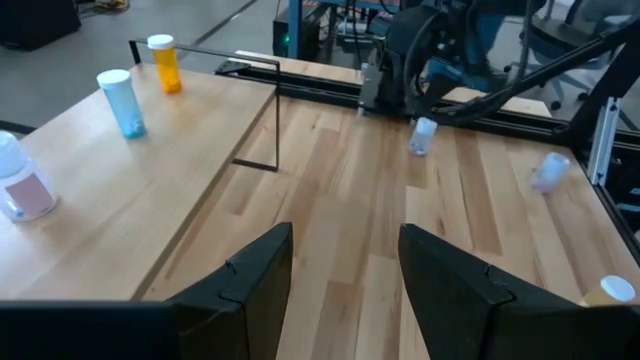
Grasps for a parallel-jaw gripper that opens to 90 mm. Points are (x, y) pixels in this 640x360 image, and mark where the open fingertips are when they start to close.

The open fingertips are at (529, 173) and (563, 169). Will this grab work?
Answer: Yes

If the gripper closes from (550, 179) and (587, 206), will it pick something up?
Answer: No

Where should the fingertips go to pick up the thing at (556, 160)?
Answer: [[529, 173], [569, 174]]

